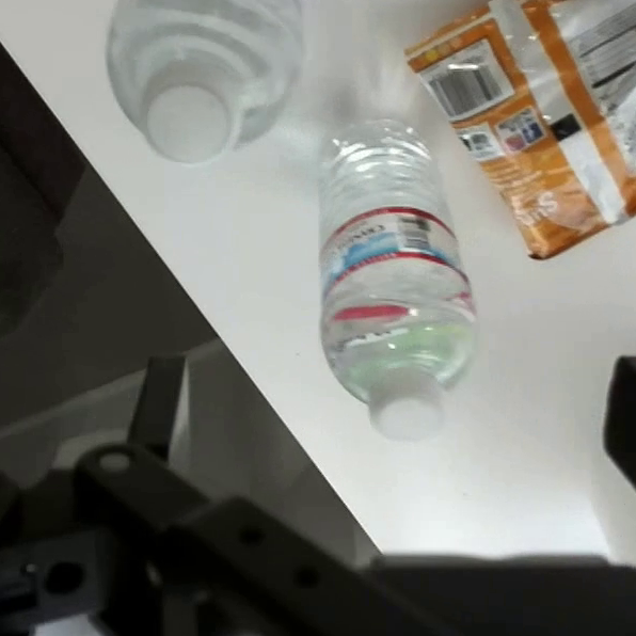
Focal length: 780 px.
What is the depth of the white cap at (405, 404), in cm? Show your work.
Real size ≈ 2.5 cm
Edge pixels: (369, 404), (442, 404)
Apparent size = 442 − 369 = 73 px
Distance from the camera = focal length × real size ÷ apparent size = 780 × 2.5 ÷ 73 = 26.7 cm
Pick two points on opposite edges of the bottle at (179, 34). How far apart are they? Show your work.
Real size ≈ 5.9 cm
Edge pixels: (109, 34), (302, 34)
Apparent size = 302 − 109 = 193 px
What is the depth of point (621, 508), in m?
0.55
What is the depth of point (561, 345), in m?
0.52
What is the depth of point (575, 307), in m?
0.50
